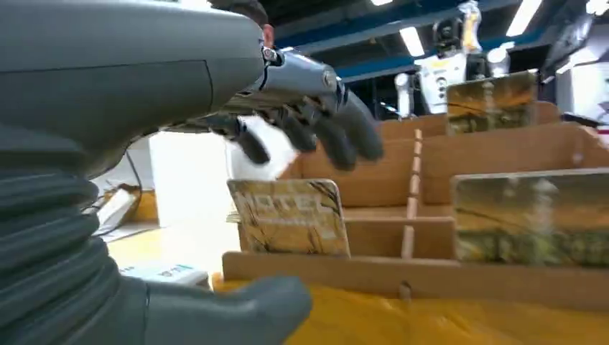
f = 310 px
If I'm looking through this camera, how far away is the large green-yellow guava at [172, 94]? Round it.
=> I can't find the large green-yellow guava in this picture.
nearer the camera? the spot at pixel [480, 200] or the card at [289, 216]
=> The nearer one is the spot at pixel [480, 200].
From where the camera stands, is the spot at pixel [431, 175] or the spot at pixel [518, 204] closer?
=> Closer: the spot at pixel [518, 204]
